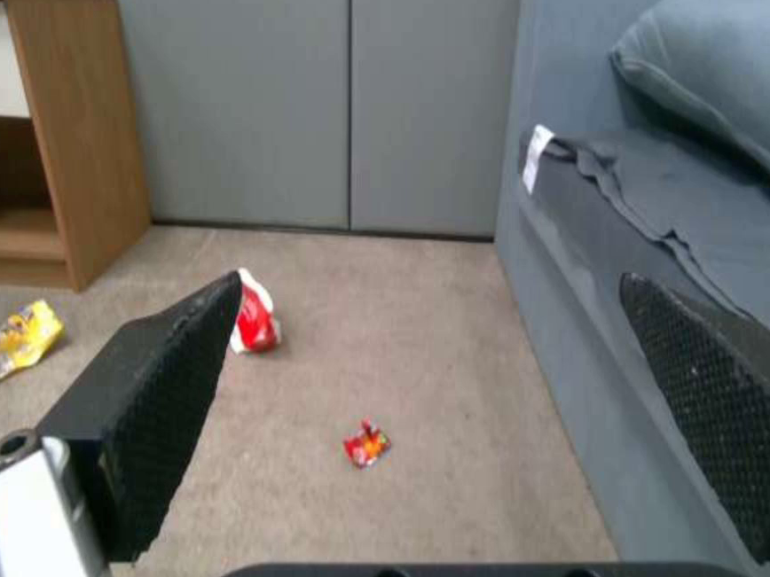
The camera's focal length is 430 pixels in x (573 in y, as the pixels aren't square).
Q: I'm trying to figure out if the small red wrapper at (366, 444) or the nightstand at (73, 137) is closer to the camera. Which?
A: small red wrapper
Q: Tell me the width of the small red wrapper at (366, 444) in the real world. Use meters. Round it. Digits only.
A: 0.06
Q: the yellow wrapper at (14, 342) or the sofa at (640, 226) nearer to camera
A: sofa
